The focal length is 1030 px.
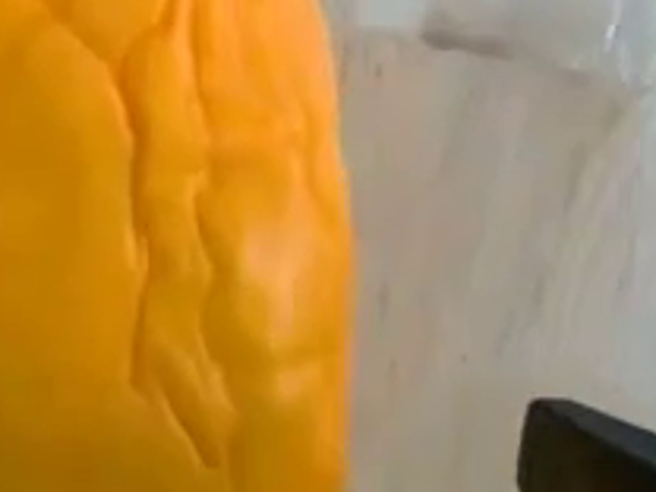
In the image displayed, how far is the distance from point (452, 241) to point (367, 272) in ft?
0.042

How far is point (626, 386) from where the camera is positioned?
0.487 feet

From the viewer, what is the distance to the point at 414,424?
136mm

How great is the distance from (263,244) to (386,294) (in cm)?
5.8

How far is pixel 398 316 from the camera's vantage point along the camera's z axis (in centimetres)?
13.7

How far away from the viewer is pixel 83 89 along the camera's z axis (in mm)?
75

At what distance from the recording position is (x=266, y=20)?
0.278 feet

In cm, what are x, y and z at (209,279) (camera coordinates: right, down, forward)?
(-0.9, 0.2, 7.8)

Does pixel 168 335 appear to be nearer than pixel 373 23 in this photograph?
Yes

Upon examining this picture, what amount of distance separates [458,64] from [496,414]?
4.6 cm

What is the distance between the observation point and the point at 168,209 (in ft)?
0.252

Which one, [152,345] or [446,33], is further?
[446,33]

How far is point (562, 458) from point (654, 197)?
0.057 m

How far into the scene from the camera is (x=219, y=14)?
0.082 meters

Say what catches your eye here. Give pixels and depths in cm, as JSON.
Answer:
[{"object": "orange oval fruit", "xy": [70, 291], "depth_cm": 7.3}]

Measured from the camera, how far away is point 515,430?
0.142 metres

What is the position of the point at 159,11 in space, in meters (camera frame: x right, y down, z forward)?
(-0.013, -0.018, 0.079)
